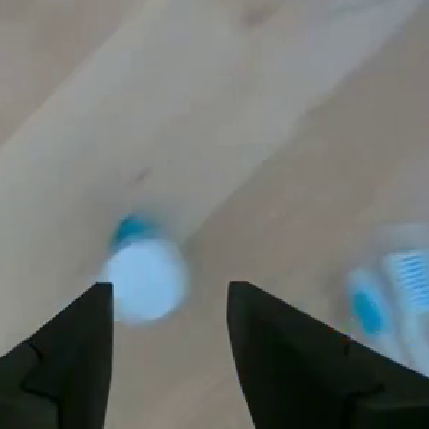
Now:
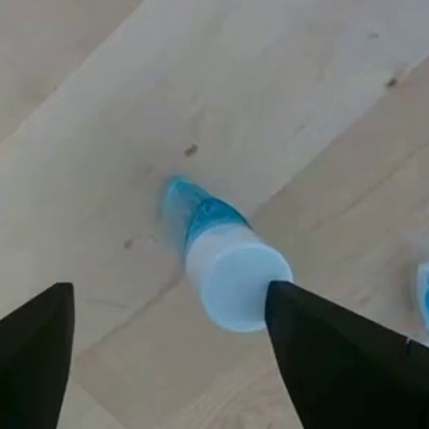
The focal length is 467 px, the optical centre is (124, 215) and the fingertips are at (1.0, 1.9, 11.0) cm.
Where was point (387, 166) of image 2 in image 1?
[309, 186]
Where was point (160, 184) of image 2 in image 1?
[115, 208]
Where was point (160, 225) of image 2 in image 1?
[115, 244]
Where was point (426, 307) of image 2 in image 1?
[359, 308]
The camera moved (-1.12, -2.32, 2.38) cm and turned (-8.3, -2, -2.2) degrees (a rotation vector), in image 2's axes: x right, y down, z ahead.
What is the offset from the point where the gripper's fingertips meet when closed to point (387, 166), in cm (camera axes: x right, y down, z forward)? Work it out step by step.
Same point in image 1: (309, 186)
Lens distortion: small
Without the rotation = (309, 186) rotated by (8.3, 2, 2.2) degrees = (334, 124)
Disparity in x = 334 - 387 = -53 px
Pixels from centre = 334 - 124 = 210 px
Depth = (focal length · move right - pixels from centre · move ahead) / disparity = (467 · (-1.12) - 210 · 2.38) / (-53) = (-523.04 - 499.8) / (-53) = -1022.84 / (-53) = 19.3 cm
Right of the camera = (x - centre x) · depth / focal length = (387 - 124) · 19.3 / 467 = 10.9 cm
Down from the camera = (y - centre y) · depth / focal length = (166 - 215) · 19.3 / 467 = -2.0 cm
Offset = (right, down, depth) - fingertips = (10.9, -2.0, 19.3) - (1.0, 1.9, 11.0) = (9.9, -3.9, 8.3) cm
Would the fingertips close on that exact spot? no
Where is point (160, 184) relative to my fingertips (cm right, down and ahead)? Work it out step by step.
Same point in image 1: (115, 208)
Lens distortion: small
Without the rotation = (115, 208) rotated by (8.3, 2, 2.2) degrees = (133, 140)
Disparity in y = 140 - 184 = -44 px
Pixels from centre = 140 - 215 = -75 px
Depth = (focal length · move down - pixels from centre · move ahead) / disparity = (467 · (-2.32) - (-75) · 2.38) / (-44) = (-1083.44 - (-178.5)) / (-44) = -904.94 / (-44) = 20.6 cm
Right of the camera = (x - centre x) · depth / focal length = (160 - 124) · 20.6 / 467 = 1.6 cm
Down from the camera = (y - centre y) · depth / focal length = (184 - 215) · 20.6 / 467 = -1.4 cm
Offset = (right, down, depth) - fingertips = (1.6, -1.4, 20.6) - (1.0, 1.9, 11.0) = (0.6, -3.3, 9.6) cm
Would the fingertips close on that exact spot? no
